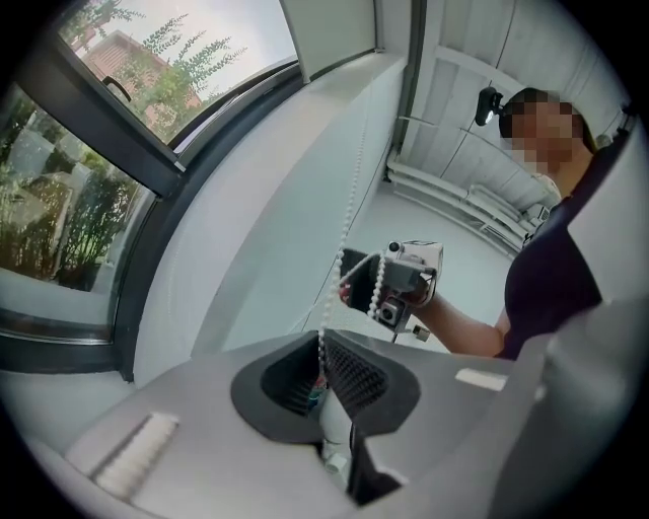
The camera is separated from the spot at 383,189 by 1.957 m.
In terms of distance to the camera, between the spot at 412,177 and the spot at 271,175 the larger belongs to the spot at 412,177.
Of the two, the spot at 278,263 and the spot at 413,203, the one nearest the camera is the spot at 278,263.
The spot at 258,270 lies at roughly 0.292 m from the camera.
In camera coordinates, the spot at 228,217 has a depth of 0.255 m.
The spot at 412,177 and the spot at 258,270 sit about 2.096 m from each other.
